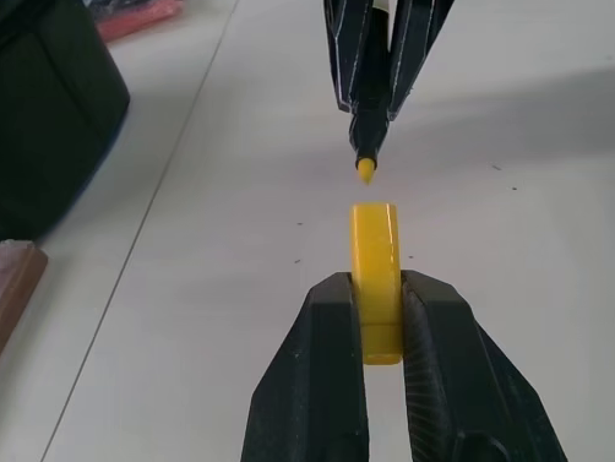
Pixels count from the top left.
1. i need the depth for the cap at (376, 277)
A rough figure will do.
roughly 9 cm
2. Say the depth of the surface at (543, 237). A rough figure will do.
roughly 23 cm
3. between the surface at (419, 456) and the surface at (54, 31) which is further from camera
the surface at (54, 31)
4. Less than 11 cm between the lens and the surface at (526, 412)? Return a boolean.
true
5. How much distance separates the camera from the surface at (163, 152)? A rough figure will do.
roughly 37 cm
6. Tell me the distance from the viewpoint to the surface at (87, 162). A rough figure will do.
roughly 36 cm
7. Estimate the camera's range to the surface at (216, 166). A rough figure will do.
roughly 34 cm
